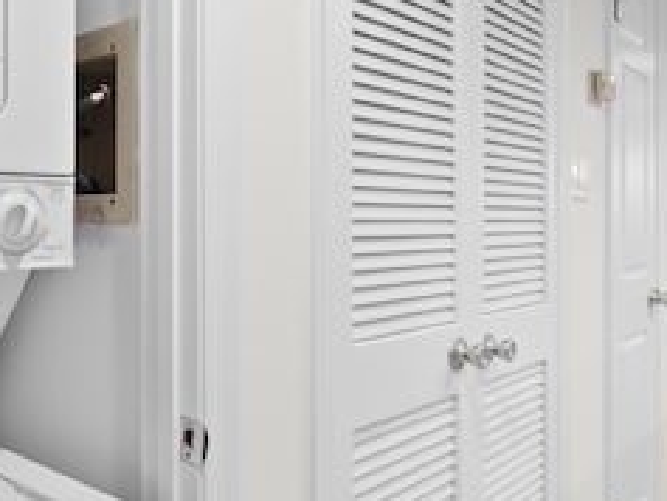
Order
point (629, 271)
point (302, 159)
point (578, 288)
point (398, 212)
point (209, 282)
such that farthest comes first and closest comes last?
point (629, 271), point (578, 288), point (398, 212), point (302, 159), point (209, 282)

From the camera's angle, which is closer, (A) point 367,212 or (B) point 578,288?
(A) point 367,212

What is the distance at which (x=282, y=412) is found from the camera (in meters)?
1.14

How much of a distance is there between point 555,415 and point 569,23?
1046 mm

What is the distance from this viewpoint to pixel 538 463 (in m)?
1.99

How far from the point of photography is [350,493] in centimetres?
129

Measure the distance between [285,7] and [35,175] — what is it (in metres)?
0.47

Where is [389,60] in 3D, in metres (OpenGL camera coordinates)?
(0.09, 0.34, -1.37)

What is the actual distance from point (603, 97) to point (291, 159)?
1.49 m

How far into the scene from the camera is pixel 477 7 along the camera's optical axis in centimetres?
163

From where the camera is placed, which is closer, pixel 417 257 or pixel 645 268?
pixel 417 257

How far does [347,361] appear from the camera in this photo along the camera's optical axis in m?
1.27

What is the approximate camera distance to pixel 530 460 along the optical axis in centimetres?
195

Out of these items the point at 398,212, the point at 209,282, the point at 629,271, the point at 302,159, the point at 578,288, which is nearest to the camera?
the point at 209,282

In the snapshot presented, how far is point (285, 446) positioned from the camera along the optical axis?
1.15 m

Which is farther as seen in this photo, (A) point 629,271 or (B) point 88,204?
(A) point 629,271

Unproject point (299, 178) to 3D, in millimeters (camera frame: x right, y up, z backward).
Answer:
(-58, 112, -1166)

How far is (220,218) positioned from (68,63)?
0.27 m

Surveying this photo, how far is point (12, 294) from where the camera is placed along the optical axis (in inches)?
40.5

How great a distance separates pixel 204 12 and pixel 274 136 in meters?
0.23

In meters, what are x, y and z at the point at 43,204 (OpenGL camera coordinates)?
(-0.35, 0.06, -0.88)

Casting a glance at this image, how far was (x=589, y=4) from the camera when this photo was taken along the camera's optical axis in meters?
2.26

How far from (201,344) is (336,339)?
33cm
